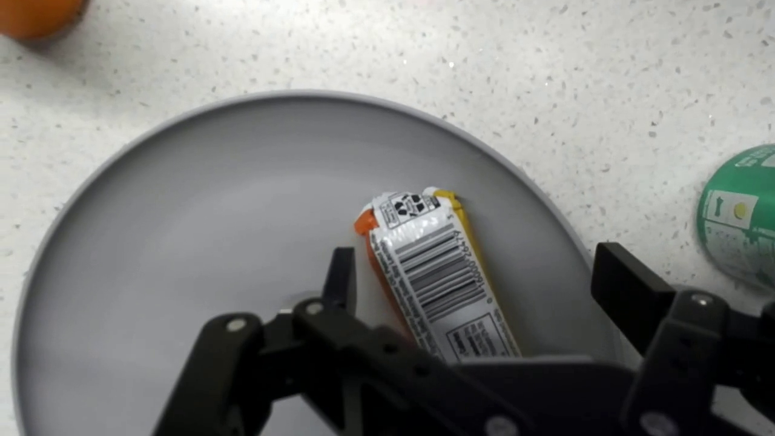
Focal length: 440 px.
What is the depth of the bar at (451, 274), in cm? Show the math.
Physical size ≈ 3.8 cm
Endpoints: (393, 298), (483, 262)
Size in the image = √((483 - 393)² + (298 - 262)²) = 97 px
Distance from the camera = focal length · physical size / size in the image = 440 · 3.8 / 97 = 17.2 cm
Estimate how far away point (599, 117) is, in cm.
18.6
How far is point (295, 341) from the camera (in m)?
0.110
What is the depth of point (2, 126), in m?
0.198
